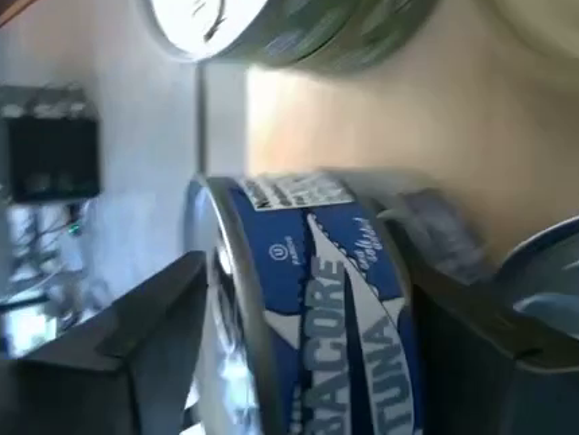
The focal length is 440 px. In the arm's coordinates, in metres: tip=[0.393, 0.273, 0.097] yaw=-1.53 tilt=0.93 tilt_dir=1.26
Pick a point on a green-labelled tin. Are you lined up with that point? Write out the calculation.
Green-labelled tin: pixel (247, 4)
Spot straight below the gripper: (297, 272)
Error right in the picture ≈ -0.007 m
Error up in the picture ≈ 0.065 m
Picture right, in the arm's axes = (cos(yaw), sin(yaw)) = (cos(-1.53), sin(-1.53)) = (0.041, -0.999)
Picture up, in the arm's axes = (-sin(yaw), cos(yaw)) = (0.999, 0.041)
Move = error right × picture right + error up × picture up = -0.007 × (0.041, -0.999) + 0.065 × (0.999, 0.041) = (0.065, 0.010) m
Goal = tip + move = (0.393, 0.273) + (0.065, 0.010) = (0.458, 0.283) m
Distance to move = √(0.065² + 0.010²) = 0.066 m
Lined up (within 0.02 m)? 0.066 ≥ 0.02, so no
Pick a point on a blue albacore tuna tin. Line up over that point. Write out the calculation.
Blue albacore tuna tin: pixel (310, 361)
Spot straight below the gripper: (297, 272)
Error right in the picture ≈ 0.026 m
Error up in the picture ≈ -0.007 m
Picture right, in the arm's axes = (cos(yaw), sin(yaw)) = (cos(-1.53), sin(-1.53)) = (0.041, -0.999)
Picture up, in the arm's axes = (-sin(yaw), cos(yaw)) = (0.999, 0.041)
Move = error right × picture right + error up × picture up = 0.026 × (0.041, -0.999) + (-0.007) × (0.999, 0.041) = (-0.006, -0.026) m
Goal = tip + move = (0.393, 0.273) + (-0.006, -0.026) = (0.387, 0.247) m
Distance to move = √((-0.006)² + (-0.026)²) = 0.027 m
Lined up to begin with (within 0.02 m)? 0.027 ≥ 0.02, so no
